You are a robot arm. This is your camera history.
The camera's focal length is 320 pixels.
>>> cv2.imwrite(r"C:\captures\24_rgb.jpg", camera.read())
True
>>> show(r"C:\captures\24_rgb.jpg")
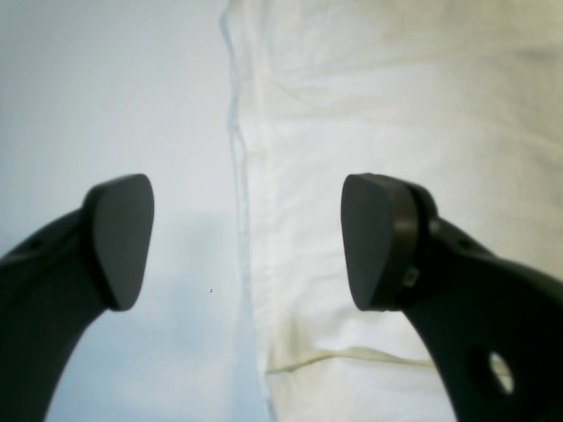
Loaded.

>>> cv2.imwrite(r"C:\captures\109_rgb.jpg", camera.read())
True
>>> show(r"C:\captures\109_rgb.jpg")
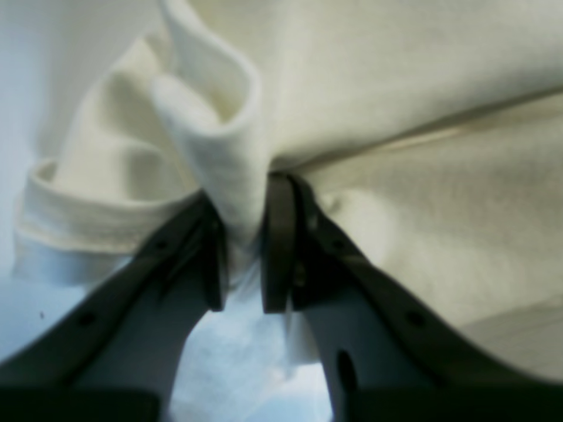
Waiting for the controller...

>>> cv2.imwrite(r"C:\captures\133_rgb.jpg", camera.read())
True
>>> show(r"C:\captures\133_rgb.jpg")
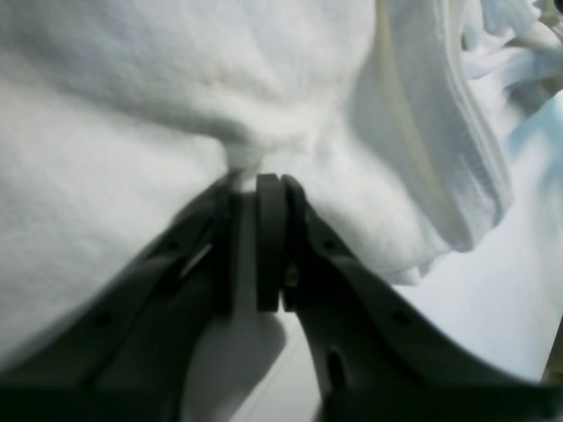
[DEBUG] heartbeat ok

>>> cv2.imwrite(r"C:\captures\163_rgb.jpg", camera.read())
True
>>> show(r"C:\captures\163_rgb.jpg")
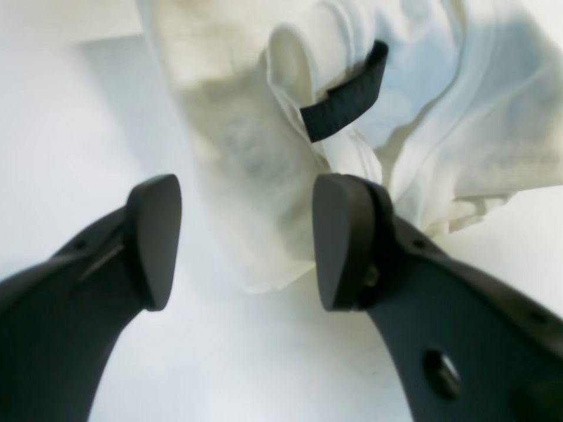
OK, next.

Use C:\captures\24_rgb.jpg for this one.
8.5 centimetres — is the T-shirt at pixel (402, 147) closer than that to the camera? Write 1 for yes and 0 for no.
0

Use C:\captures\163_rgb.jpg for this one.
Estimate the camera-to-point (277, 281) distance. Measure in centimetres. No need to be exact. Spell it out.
twenty centimetres

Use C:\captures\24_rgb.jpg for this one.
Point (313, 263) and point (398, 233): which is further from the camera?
point (313, 263)

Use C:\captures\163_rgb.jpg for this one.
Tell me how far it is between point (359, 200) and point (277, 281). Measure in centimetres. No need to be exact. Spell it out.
twelve centimetres

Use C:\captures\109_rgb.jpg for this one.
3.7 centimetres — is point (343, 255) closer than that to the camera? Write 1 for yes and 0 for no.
0

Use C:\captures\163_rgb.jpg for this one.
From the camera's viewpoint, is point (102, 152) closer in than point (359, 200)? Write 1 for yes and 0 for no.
0

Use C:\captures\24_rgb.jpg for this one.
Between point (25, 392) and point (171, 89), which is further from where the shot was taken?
point (171, 89)

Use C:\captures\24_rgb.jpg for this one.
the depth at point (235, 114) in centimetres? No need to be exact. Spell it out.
twenty-three centimetres

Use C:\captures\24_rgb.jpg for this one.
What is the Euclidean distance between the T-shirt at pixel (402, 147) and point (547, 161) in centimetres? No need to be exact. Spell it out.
seven centimetres

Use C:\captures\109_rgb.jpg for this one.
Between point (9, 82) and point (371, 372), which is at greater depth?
point (9, 82)

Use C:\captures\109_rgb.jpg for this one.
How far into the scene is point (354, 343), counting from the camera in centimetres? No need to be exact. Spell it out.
seven centimetres

